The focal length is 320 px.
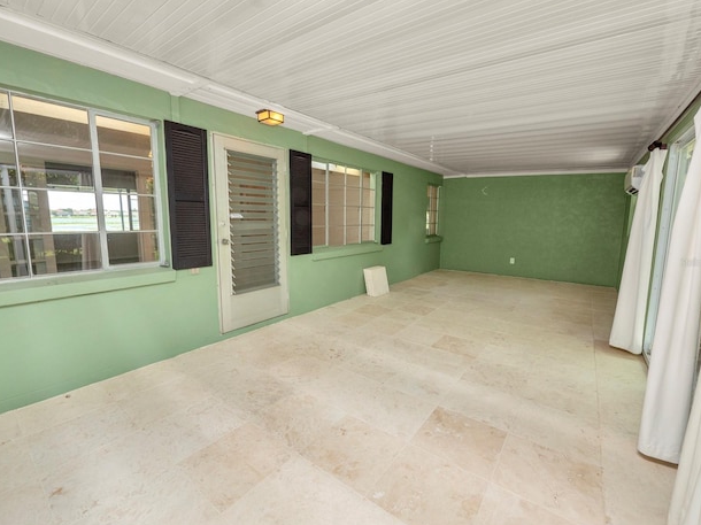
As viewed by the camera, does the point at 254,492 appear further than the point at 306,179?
No

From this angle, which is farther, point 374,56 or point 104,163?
point 104,163

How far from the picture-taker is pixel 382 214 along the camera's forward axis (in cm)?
557

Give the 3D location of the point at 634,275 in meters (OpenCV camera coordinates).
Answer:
(2.80, 0.12, 3.07)

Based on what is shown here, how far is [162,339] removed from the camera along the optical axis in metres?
2.94

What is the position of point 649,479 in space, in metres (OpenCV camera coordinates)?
(1.59, 1.15, 1.66)

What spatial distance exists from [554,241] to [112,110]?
24.7 feet

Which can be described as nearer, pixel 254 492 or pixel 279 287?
pixel 254 492

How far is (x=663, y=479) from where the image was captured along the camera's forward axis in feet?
5.44

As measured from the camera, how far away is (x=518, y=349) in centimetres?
328

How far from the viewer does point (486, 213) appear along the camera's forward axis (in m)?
7.33

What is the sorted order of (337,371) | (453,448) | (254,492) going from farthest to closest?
(337,371) > (453,448) > (254,492)

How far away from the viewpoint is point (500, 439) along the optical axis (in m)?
1.96

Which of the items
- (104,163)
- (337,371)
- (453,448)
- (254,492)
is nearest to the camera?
(254,492)

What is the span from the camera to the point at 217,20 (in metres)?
1.80

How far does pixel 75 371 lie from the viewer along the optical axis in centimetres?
245

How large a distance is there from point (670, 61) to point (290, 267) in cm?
378

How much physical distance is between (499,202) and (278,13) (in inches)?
261

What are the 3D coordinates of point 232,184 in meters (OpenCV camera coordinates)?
(-1.25, -0.83, 3.40)

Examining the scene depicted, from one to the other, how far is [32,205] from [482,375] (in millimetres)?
4586

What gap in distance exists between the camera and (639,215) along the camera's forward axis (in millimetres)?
2986

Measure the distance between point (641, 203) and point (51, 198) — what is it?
18.3 feet

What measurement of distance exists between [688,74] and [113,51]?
3.96m
